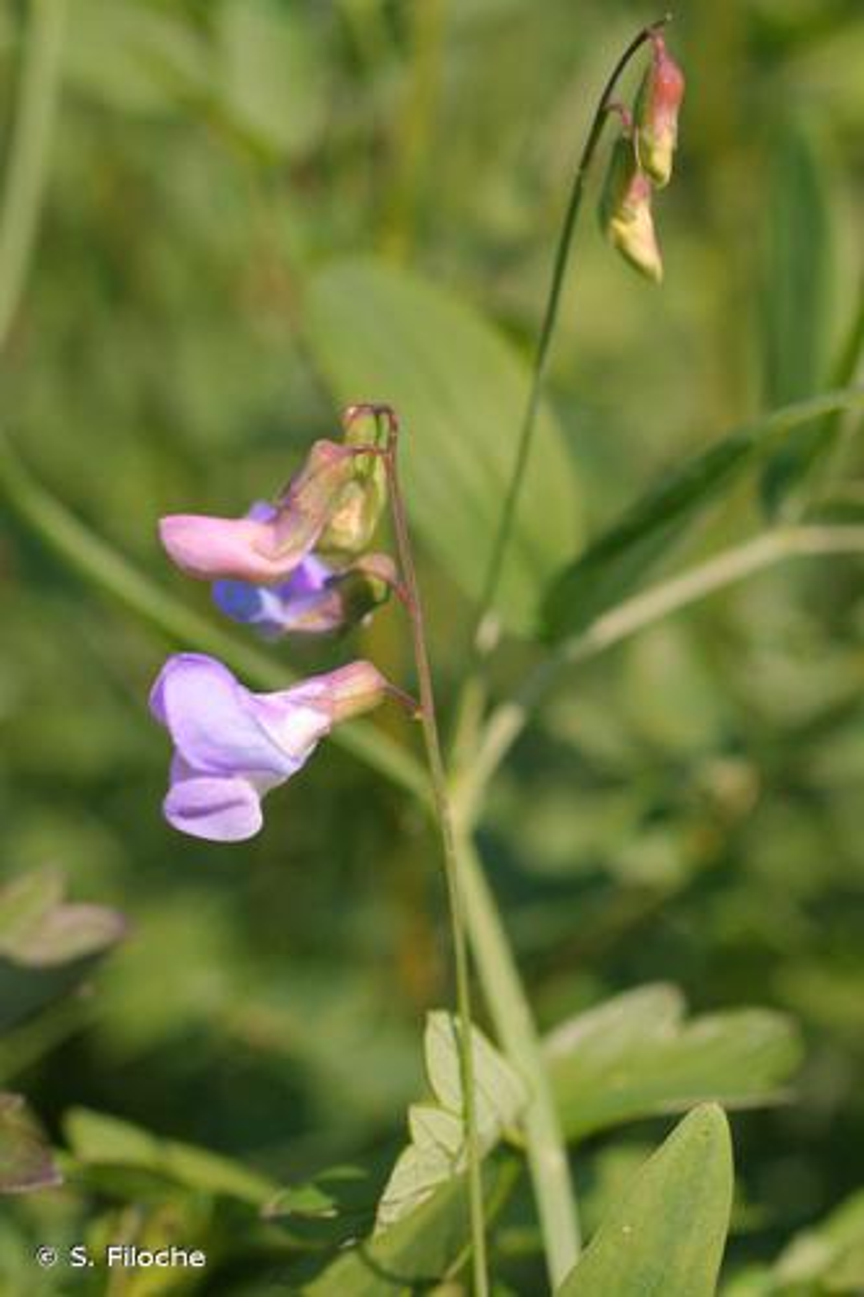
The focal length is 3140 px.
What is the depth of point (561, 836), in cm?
38.5
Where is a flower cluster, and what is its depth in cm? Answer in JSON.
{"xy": [276, 597], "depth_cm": 26.7}
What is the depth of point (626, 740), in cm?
38.7
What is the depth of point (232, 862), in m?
0.426
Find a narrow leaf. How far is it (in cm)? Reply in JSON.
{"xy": [797, 294], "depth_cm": 31.9}
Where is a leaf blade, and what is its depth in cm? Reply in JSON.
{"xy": [450, 421], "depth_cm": 30.5}
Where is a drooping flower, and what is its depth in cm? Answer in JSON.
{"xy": [245, 737], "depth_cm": 24.1}
